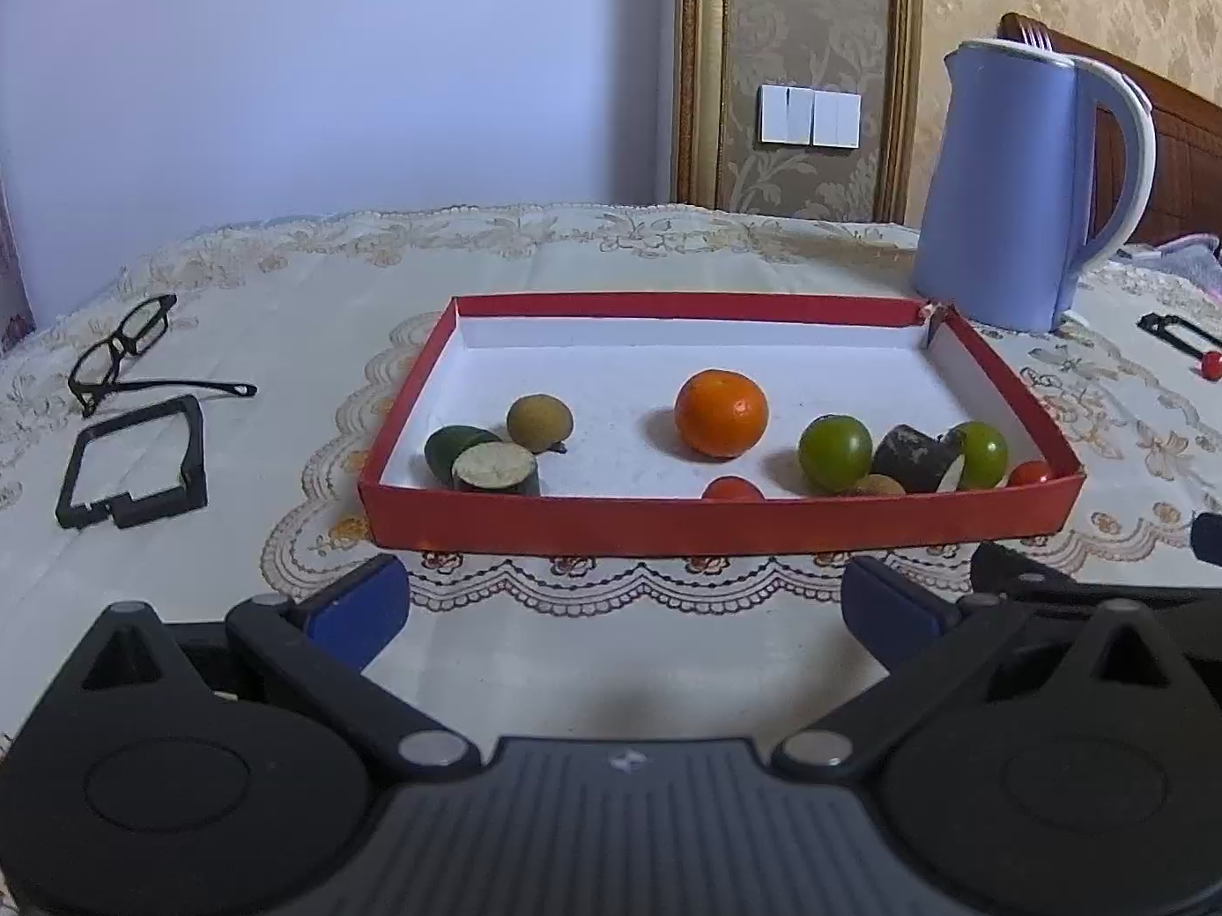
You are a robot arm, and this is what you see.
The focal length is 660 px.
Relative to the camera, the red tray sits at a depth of 24 centimeters.
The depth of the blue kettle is 42 centimeters.
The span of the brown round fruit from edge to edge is 3 centimeters.
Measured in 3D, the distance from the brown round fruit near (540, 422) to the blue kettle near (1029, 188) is 40 centimeters.
